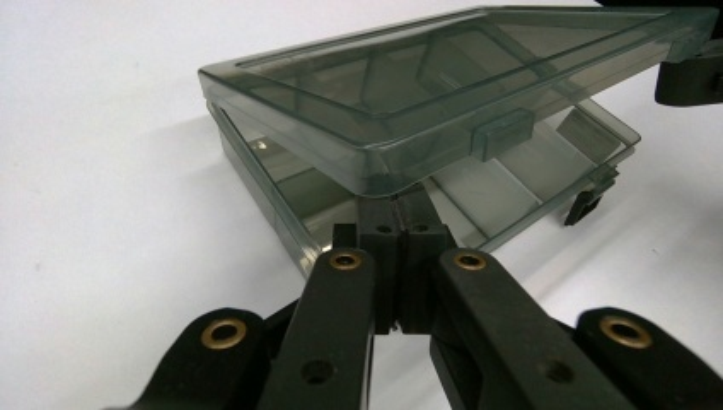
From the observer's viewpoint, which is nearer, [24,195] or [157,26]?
[24,195]

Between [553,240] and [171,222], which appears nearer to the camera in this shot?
[171,222]

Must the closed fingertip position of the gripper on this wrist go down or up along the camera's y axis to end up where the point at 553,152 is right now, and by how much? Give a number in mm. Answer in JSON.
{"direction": "up", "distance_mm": 35}

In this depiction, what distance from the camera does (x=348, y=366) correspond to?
5.1cm

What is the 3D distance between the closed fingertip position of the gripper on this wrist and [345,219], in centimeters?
7.6

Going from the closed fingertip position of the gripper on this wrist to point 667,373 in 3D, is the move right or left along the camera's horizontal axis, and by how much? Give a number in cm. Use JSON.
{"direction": "right", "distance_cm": 3.2}

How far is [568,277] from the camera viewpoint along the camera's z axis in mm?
192

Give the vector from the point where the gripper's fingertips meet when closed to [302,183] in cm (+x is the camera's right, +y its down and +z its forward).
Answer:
(-4.0, -1.7, 7.9)

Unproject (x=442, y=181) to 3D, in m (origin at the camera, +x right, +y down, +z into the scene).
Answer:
(0.047, -0.013, 0.211)

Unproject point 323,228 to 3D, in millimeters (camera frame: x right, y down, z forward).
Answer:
(-18, 12, 182)

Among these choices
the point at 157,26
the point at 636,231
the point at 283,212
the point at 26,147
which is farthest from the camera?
the point at 157,26

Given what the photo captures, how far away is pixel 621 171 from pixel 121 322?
303 mm

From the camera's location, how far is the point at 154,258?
161mm

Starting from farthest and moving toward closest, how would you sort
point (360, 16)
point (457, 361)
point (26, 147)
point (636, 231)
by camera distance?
point (360, 16), point (636, 231), point (26, 147), point (457, 361)

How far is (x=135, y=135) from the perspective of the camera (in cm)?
19.8

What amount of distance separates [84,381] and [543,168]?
0.759 feet

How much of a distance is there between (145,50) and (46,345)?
186 millimetres

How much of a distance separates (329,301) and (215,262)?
0.388 ft

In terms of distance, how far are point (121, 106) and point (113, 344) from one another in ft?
0.445

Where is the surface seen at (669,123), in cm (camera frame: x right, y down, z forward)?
(25.5, -6.6, 30.1)

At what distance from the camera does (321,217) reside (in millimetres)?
184

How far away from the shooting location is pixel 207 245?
169mm

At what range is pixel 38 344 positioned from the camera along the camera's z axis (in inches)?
5.29

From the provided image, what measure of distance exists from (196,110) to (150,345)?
13.5 cm

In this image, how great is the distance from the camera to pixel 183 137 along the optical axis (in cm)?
20.3

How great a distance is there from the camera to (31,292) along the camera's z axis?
0.144m

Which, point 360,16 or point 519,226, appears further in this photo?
point 360,16
